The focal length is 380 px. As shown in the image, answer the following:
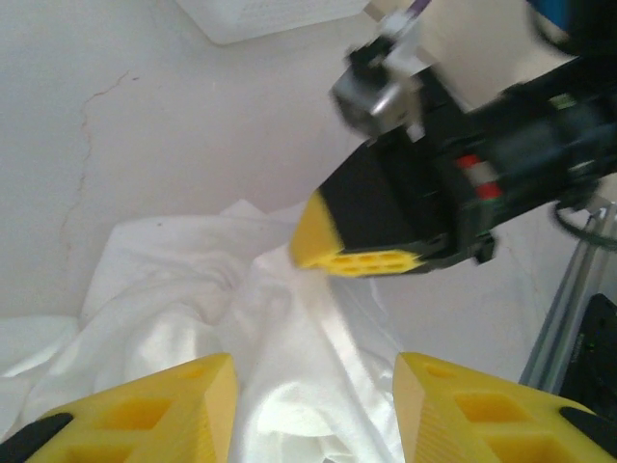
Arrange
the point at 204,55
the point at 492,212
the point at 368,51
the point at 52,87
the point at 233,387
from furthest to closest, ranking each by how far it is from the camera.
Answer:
the point at 204,55 > the point at 52,87 > the point at 368,51 > the point at 492,212 > the point at 233,387

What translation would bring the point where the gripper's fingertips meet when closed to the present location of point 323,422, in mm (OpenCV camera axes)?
(6, 60, 93)

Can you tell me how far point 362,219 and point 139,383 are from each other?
117mm

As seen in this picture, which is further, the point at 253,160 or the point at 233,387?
the point at 253,160

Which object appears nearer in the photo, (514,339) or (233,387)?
(233,387)

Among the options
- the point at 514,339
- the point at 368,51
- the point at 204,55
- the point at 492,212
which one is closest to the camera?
the point at 492,212

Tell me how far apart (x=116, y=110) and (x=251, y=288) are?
254 mm

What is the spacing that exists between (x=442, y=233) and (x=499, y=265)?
31.4 cm

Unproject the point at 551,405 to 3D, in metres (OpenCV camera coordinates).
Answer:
(0.042, 0.030, 0.065)

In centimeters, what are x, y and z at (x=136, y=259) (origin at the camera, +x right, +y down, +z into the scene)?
(-12.0, 2.0, 26.2)

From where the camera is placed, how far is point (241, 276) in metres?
0.292

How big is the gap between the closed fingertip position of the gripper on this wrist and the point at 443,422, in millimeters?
38

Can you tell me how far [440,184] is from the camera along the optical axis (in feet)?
0.501

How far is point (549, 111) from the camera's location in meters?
0.156

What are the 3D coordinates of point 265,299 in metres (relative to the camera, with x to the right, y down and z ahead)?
(-0.022, 0.035, 0.195)

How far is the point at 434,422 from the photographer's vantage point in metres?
0.066

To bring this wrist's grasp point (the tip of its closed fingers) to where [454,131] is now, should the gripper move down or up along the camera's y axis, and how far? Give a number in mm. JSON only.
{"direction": "up", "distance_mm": 73}

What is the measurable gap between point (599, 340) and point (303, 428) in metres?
0.384

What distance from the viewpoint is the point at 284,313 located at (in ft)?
0.613

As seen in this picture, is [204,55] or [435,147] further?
[204,55]

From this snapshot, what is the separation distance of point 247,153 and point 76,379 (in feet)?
0.796

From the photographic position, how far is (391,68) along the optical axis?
7.97 inches

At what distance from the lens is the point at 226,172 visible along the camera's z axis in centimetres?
35.9

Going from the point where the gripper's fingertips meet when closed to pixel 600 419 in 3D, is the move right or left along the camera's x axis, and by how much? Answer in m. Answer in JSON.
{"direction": "right", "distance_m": 0.046}

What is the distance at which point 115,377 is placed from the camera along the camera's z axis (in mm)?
210

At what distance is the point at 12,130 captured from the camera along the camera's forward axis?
305 millimetres

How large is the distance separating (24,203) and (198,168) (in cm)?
13.6
